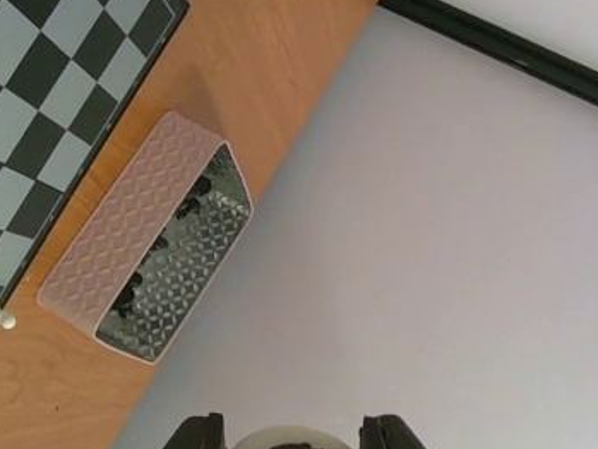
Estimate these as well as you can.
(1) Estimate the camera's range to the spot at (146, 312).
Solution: The depth is 605 mm.
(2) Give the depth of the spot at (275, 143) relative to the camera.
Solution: The spot at (275, 143) sits about 758 mm away.
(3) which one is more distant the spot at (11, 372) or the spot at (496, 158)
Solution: The spot at (496, 158) lies farther out.
